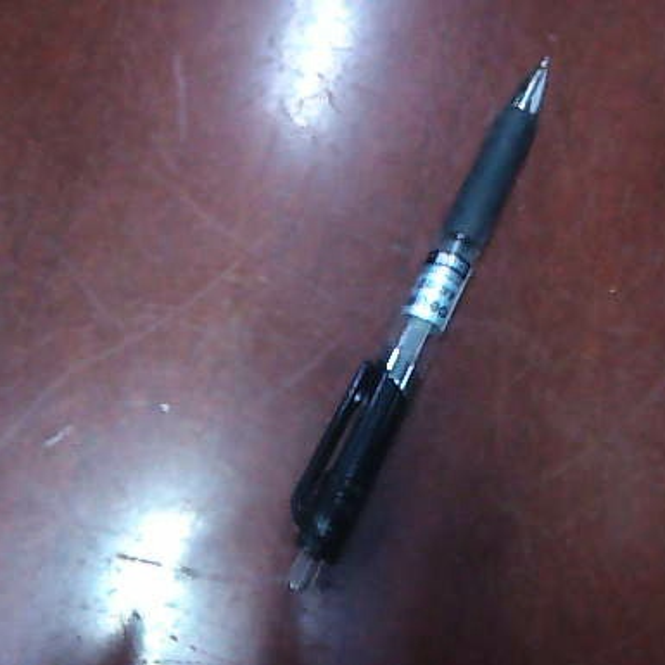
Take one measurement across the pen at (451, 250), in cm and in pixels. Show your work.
True span ≈ 15.0 cm
Opposite edges: (289, 576), (547, 58)
Span in pixels = √((547 - 289)² + (576 - 58)²) = 579 px
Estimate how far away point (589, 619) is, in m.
0.184
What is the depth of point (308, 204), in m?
0.200
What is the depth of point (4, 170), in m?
0.199
